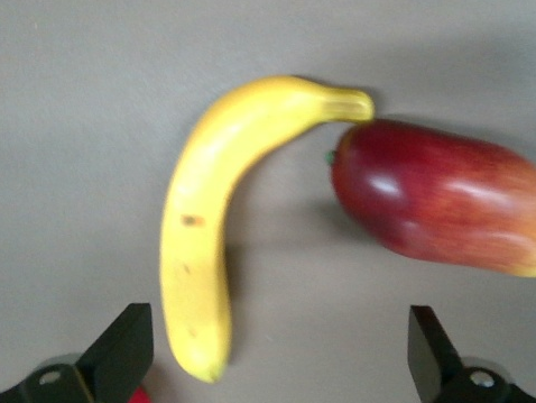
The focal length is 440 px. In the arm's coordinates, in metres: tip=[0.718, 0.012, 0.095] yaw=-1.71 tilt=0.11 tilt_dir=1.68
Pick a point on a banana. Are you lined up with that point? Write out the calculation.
Banana: pixel (215, 216)
Where the gripper would land: (308, 249)
Gap right in the image ≈ -0.044 m
Gap up in the image ≈ 0.028 m
Image right, in the arm's axes = (cos(yaw), sin(yaw)) = (cos(-1.71), sin(-1.71)) = (-0.139, -0.990)
Image up, in the arm's axes = (-sin(yaw), cos(yaw)) = (0.990, -0.139)
Move = gap right × image right + gap up × image up = -0.044 × (-0.139, -0.990) + 0.028 × (0.990, -0.139) = (0.034, 0.040) m
Target = tip + move = (0.718, 0.012) + (0.034, 0.040) = (0.752, 0.052) m
Distance to move = √(0.034² + 0.040²) = 0.052 m
Lined up (within 0.02 m)? 0.052 ≥ 0.02, so no
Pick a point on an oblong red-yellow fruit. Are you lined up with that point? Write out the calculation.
Oblong red-yellow fruit: pixel (450, 197)
Where the gripper would land: (308, 249)
Gap right in the image ≈ 0.070 m
Gap up in the image ≈ 0.043 m
Image right, in the arm's axes = (cos(yaw), sin(yaw)) = (cos(-1.71), sin(-1.71)) = (-0.139, -0.990)
Image up, in the arm's axes = (-sin(yaw), cos(yaw)) = (0.990, -0.139)
Move = gap right × image right + gap up × image up = 0.070 × (-0.139, -0.990) + 0.043 × (0.990, -0.139) = (0.033, -0.075) m
Target = tip + move = (0.718, 0.012) + (0.033, -0.075) = (0.751, -0.063) m
Distance to move = √(0.033² + (-0.075)²) = 0.082 m
Lined up (within 0.02 m)? 0.082 ≥ 0.02, so no
